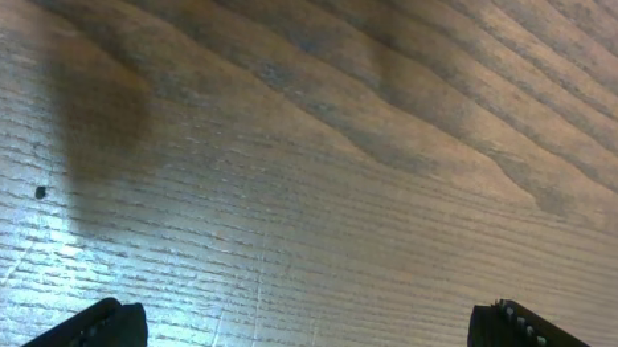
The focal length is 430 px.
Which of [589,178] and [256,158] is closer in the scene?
[256,158]

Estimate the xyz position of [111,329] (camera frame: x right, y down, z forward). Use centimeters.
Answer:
(-4.2, 3.3, 9.1)

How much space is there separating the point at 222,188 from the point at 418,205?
0.247 ft

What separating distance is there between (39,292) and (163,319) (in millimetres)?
39

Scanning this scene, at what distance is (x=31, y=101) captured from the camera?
118 millimetres

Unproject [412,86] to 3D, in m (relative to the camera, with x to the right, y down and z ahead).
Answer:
(0.036, -0.031, 0.152)

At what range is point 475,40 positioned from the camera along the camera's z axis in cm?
15.5

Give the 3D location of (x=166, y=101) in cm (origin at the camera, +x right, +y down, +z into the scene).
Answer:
(-4.3, -2.2, 12.8)

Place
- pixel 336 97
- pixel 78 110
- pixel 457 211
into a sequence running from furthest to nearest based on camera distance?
pixel 457 211 > pixel 336 97 > pixel 78 110

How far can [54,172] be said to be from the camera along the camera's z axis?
12.4 cm

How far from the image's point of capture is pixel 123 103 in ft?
0.410

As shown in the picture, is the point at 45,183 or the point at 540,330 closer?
the point at 540,330

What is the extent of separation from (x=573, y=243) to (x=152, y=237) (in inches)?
7.25

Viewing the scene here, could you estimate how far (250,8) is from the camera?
12.9 cm

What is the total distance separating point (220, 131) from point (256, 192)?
0.024 meters

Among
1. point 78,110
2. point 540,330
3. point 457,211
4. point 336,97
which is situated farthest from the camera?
point 457,211

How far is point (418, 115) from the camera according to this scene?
15.6cm

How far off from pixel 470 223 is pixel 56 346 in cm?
15.1

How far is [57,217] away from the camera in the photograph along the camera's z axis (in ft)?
0.419

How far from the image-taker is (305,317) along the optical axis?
0.538ft

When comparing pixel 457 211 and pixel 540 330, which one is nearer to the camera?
pixel 540 330

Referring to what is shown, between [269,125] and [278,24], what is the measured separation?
1.23 inches

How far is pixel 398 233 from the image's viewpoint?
0.167 metres
